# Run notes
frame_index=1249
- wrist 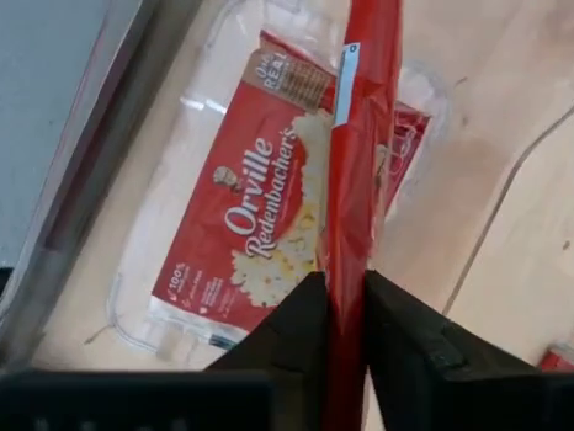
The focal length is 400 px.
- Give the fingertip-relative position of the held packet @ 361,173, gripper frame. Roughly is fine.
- About 0 cm right, 3 cm up and 0 cm forward.
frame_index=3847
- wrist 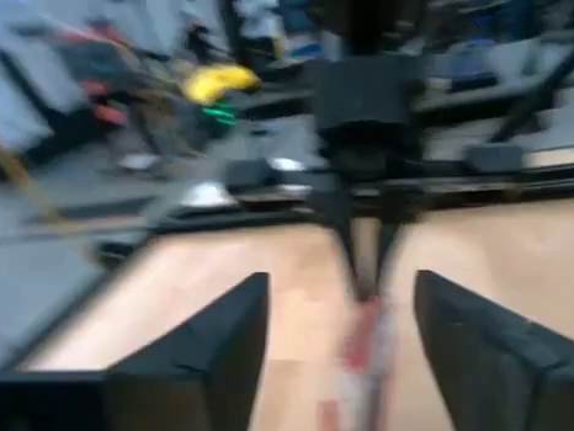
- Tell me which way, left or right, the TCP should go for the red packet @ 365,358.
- Right, I think.
